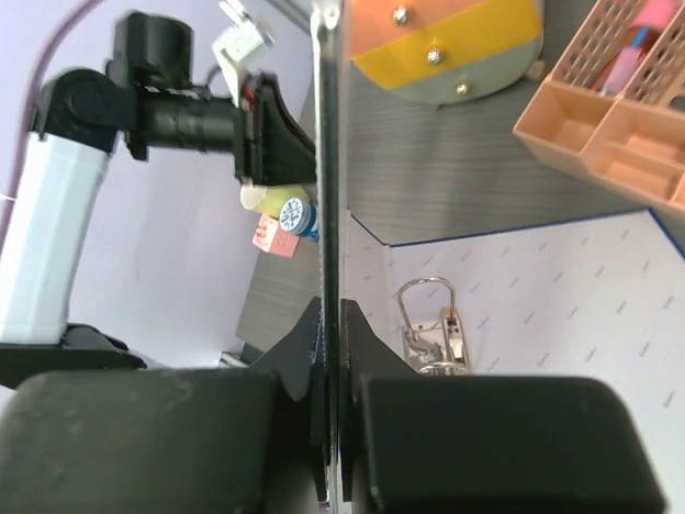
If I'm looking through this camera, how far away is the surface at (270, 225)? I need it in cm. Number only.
79.3

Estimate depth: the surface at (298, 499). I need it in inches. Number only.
2.6

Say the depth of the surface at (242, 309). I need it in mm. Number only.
914

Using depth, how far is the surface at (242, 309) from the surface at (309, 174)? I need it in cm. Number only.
52.5

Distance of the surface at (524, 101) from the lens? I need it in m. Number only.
0.574

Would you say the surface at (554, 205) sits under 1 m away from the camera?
Yes

